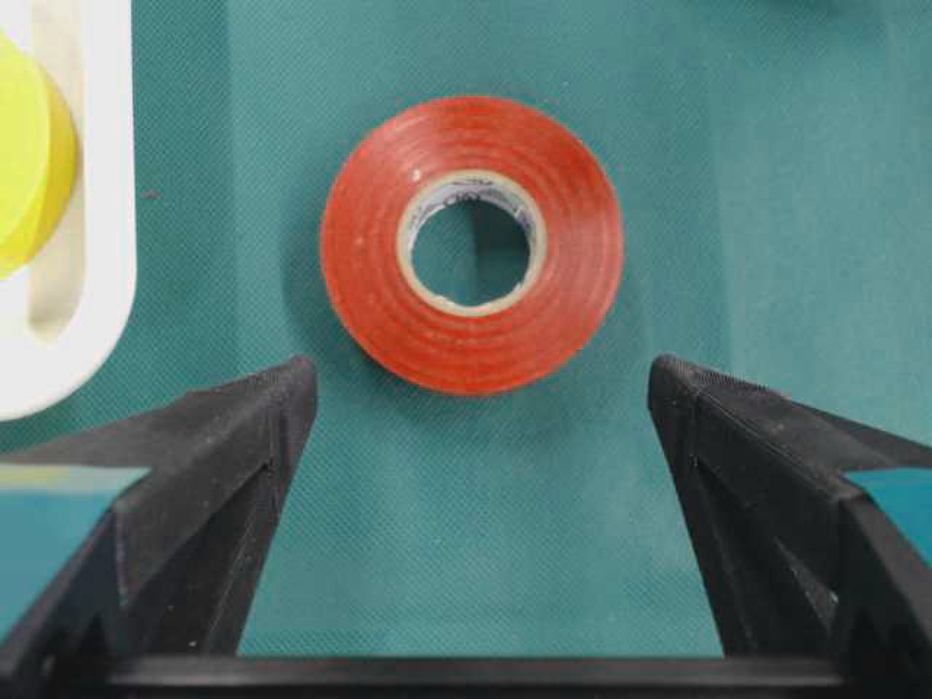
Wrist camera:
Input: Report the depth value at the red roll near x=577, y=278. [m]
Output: about 0.225 m
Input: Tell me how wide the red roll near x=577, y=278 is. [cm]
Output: about 7.4 cm
